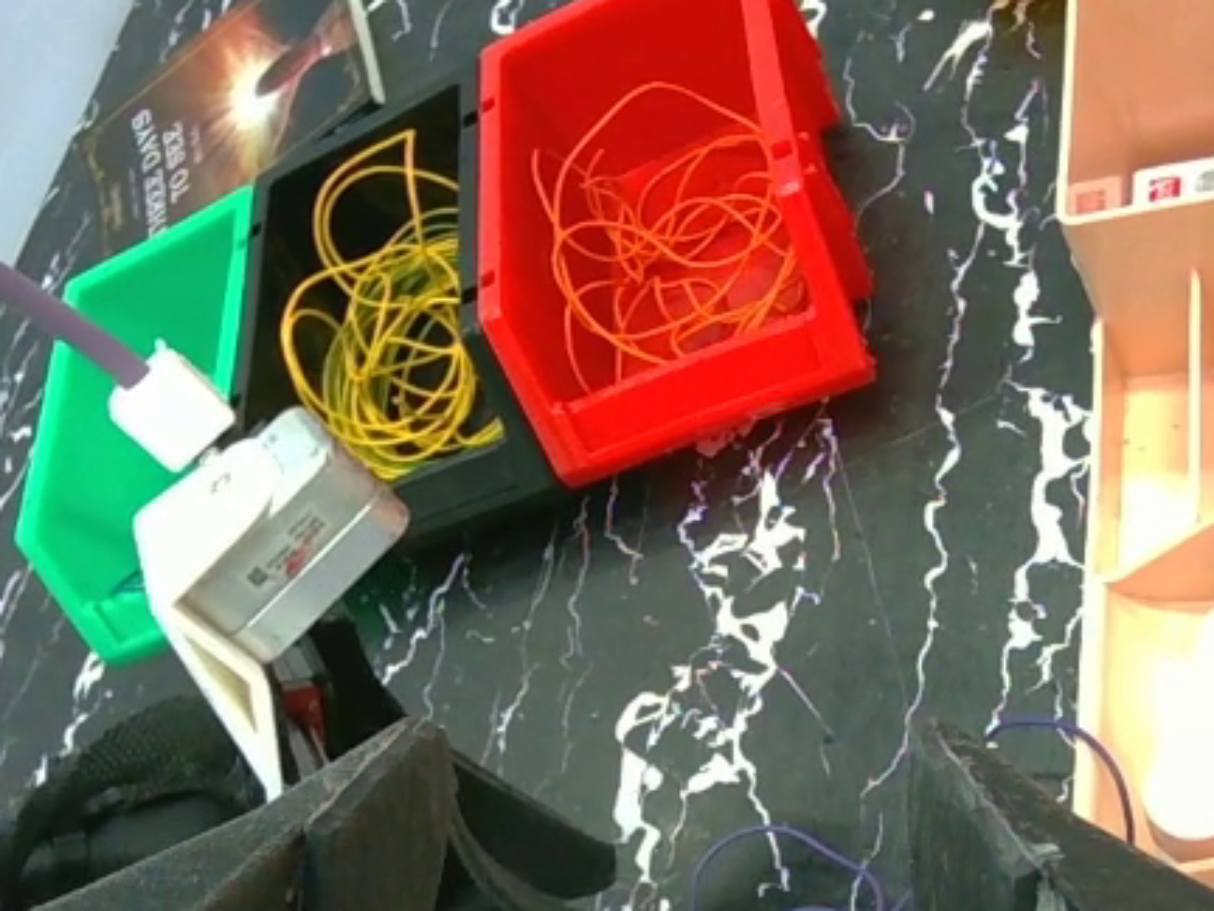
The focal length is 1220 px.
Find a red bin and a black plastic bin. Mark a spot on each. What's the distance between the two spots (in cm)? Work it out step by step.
Red bin: pixel (751, 271), depth ≈ 47.2 cm
Black plastic bin: pixel (495, 479), depth ≈ 44.9 cm
Offset in the image plane ≈ 12.6 cm
Depth offset = 47.2 - 44.9 = 2.3 cm
Straight-line distance = sqrt(offset in the image plane^2 + depth offset^2) = sqrt(12.6^2 + 2.3^2) = 12.8 cm
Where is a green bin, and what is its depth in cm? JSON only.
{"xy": [164, 291], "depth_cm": 56.8}
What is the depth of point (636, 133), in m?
0.51
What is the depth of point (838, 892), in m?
0.37
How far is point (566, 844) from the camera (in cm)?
35.7
